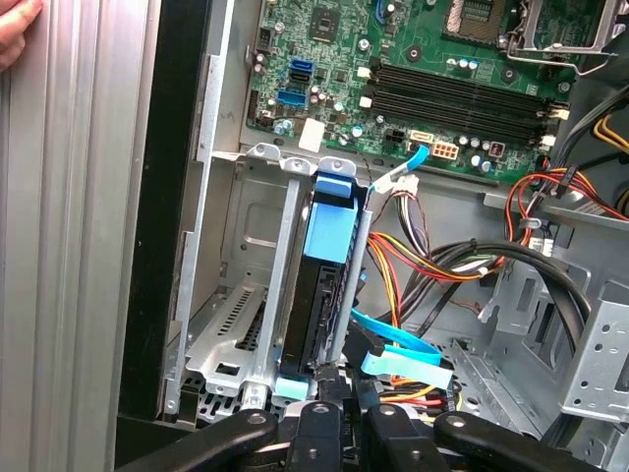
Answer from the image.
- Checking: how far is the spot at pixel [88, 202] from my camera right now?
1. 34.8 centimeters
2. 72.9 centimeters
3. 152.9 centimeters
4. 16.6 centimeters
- 1.
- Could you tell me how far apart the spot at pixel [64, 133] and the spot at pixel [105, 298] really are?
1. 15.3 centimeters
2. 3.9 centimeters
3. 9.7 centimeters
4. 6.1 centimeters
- 1.
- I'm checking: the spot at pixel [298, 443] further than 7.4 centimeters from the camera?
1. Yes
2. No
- 1.
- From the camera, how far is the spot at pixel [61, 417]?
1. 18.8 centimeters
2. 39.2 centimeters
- 2.
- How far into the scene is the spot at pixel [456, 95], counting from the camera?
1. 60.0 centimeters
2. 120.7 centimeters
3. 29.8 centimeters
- 3.
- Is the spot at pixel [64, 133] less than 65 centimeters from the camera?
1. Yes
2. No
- 1.
